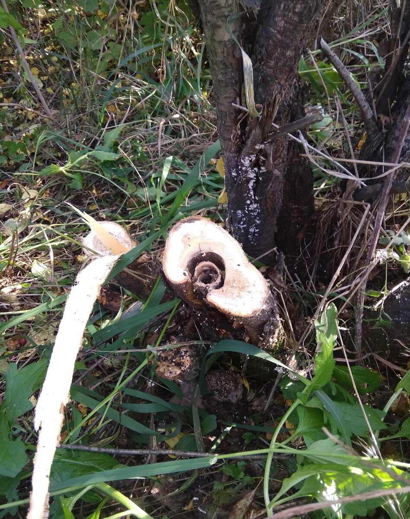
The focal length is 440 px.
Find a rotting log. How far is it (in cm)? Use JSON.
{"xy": [219, 278], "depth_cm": 54.3}
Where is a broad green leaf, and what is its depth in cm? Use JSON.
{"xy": [135, 472], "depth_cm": 52.0}
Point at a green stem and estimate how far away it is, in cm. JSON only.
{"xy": [271, 456], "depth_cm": 50.8}
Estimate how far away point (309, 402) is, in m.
0.56
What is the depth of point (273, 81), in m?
0.54
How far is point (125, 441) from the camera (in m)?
0.69
